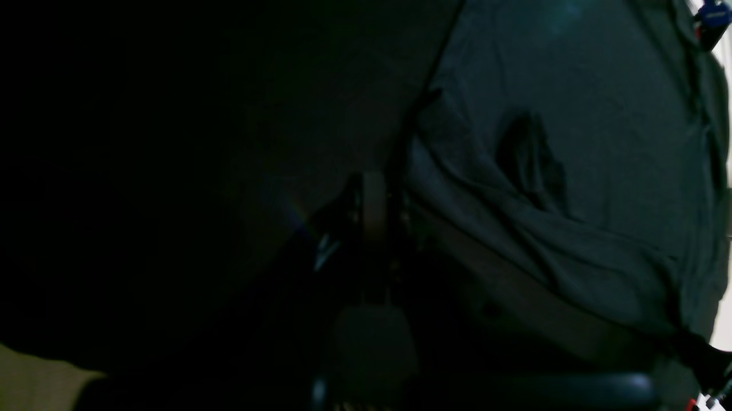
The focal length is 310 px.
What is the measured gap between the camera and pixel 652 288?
0.424 meters

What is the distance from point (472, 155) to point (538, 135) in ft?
0.288

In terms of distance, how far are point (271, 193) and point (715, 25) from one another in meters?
0.728

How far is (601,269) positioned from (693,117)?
348 millimetres

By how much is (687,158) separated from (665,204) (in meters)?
0.104

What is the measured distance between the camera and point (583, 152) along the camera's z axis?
345 millimetres

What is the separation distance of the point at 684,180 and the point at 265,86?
0.611 meters

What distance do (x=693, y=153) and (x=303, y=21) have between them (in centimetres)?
62.7

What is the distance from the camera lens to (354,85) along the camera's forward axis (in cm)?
21.9

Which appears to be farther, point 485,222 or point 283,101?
point 485,222

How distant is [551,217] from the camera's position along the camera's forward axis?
0.312m

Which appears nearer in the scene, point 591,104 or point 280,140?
point 280,140

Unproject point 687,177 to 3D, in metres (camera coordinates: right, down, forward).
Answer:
(0.490, -0.048, 0.475)

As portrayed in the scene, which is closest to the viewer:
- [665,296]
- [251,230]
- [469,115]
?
[251,230]

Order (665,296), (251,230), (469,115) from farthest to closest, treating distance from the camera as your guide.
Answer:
(665,296) > (469,115) > (251,230)

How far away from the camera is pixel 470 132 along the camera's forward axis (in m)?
0.269

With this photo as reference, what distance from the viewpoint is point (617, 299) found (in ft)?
1.253

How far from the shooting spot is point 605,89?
0.362 meters

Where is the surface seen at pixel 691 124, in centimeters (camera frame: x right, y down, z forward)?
(50.0, -13.3, 47.8)

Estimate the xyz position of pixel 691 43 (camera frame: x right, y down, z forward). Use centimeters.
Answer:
(48.2, -25.1, 45.7)

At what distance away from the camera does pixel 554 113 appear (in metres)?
0.321

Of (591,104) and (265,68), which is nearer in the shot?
(265,68)

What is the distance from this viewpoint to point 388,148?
0.760 ft
